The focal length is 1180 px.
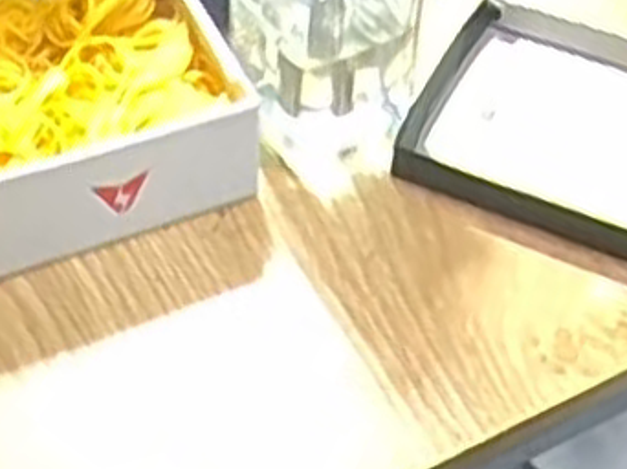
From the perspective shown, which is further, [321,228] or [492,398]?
[321,228]

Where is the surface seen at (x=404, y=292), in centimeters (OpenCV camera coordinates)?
(3.1, 2.0, 40.3)

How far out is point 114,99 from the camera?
41.1 cm

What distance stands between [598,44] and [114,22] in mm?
188

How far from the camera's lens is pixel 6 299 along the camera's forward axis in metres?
0.394

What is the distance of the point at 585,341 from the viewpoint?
394 millimetres

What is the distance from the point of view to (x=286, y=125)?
16.74 inches

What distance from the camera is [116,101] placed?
1.348 ft

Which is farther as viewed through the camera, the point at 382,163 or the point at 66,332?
the point at 382,163

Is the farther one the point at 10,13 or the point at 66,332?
the point at 10,13

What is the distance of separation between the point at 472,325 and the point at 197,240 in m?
0.099

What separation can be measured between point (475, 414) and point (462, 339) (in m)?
0.027

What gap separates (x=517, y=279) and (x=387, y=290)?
0.153 ft

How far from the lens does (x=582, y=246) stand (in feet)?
1.365

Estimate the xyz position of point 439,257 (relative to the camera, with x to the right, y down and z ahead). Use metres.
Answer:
(0.044, 0.008, 0.411)

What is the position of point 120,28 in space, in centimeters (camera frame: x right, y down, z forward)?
(-6.9, -7.4, 42.9)

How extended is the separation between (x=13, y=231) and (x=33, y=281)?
2.1cm

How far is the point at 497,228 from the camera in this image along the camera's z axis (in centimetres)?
42.1

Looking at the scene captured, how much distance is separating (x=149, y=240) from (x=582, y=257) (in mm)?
151

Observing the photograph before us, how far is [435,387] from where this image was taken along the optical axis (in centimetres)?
38.0

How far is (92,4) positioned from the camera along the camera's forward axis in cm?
42.0
